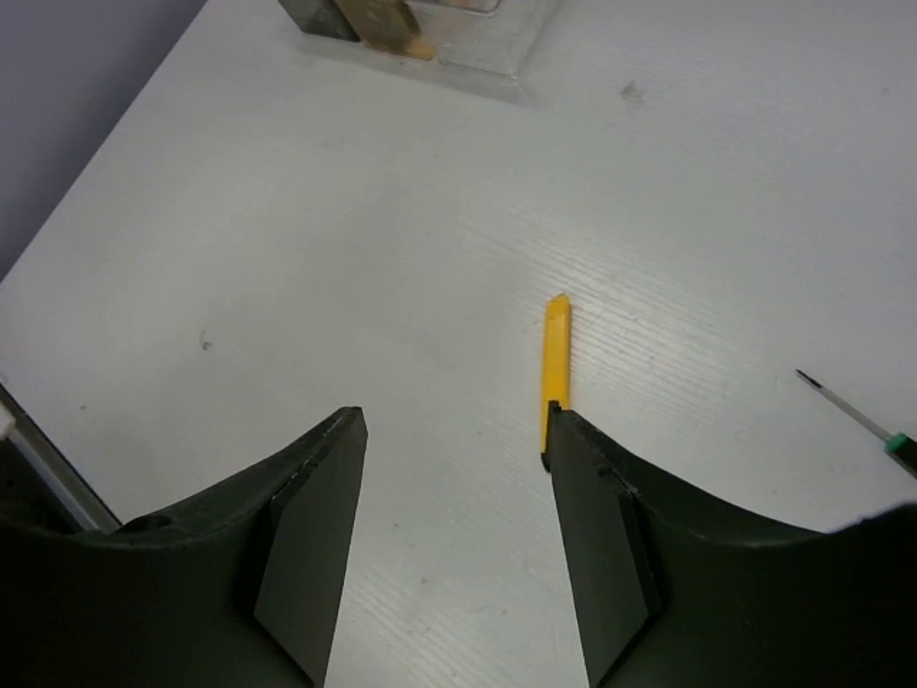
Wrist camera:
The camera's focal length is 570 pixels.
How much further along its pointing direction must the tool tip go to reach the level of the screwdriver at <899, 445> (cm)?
5.0 cm
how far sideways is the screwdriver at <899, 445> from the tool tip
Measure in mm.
Right: 202 mm
